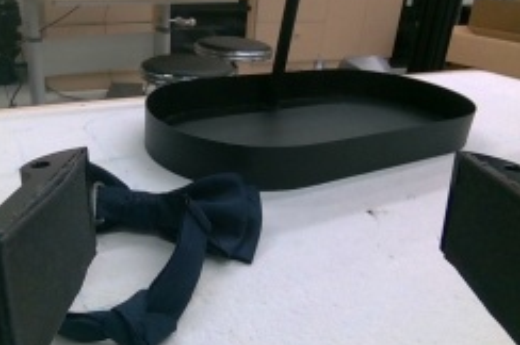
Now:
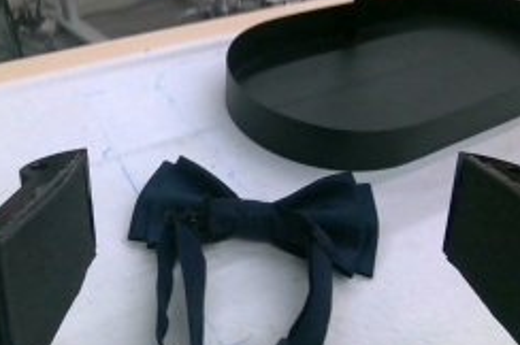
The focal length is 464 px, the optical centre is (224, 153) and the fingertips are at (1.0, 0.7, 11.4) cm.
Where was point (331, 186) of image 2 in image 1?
[220, 183]
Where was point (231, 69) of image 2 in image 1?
[152, 110]
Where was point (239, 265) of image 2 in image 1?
[123, 250]
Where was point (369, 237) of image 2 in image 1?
[251, 228]
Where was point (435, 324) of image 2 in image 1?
[305, 300]
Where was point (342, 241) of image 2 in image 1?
[223, 229]
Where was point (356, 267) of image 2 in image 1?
[236, 253]
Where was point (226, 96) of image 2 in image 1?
[146, 134]
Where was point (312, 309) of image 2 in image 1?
[174, 267]
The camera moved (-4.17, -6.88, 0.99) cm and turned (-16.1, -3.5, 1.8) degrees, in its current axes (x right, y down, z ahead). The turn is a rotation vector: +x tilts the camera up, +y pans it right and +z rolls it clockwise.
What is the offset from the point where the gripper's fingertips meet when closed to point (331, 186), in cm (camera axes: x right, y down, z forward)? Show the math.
In image 1: (220, 183)
Lens distortion: small
With the camera's turn undone = (220, 183) rotated by (16.1, 3.5, -1.8) degrees = (248, 51)
Disparity in y = 51 - 186 = -135 px
Pixels from centre = 51 - 153 = -102 px
Depth = (focal length * move down - pixels from centre * move ahead) / disparity = (464 * (-6.88) - (-102) * 0.99) / (-135) = (-3192.32 - (-100.98)) / (-135) = -3091.34 / (-135) = 22.9 cm
Right of the camera = (x - centre x) * depth / focal length = (331 - 224) * 22.9 / 464 = 5.3 cm
Down from the camera = (y - centre y) * depth / focal length = (186 - 153) * 22.9 / 464 = 1.6 cm
From the fingertips = (right, down, depth) - fingertips = (5.3, 1.6, 22.9) - (1.0, 0.7, 11.4) = (4.3, 0.9, 11.5) cm
Would the fingertips close on that exact spot? no
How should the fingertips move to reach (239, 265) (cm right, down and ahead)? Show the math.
In image 1: (123, 250)
Lens distortion: small
With the camera's turn undone = (123, 250) rotated by (16.1, 3.5, -1.8) degrees = (155, 120)
Disparity in y = 120 - 265 = -145 px
Pixels from centre = 120 - 153 = -33 px
Depth = (focal length * move down - pixels from centre * move ahead) / disparity = (464 * (-6.88) - (-33) * 0.99) / (-145) = (-3192.32 - (-32.67)) / (-145) = -3159.65 / (-145) = 21.8 cm
Right of the camera = (x - centre x) * depth / focal length = (239 - 224) * 21.8 / 464 = 0.7 cm
Down from the camera = (y - centre y) * depth / focal length = (265 - 153) * 21.8 / 464 = 5.3 cm
From the fingertips = (right, down, depth) - fingertips = (0.7, 5.3, 21.8) - (1.0, 0.7, 11.4) = (-0.3, 4.6, 10.4) cm
Would the fingertips close on that exact spot? no
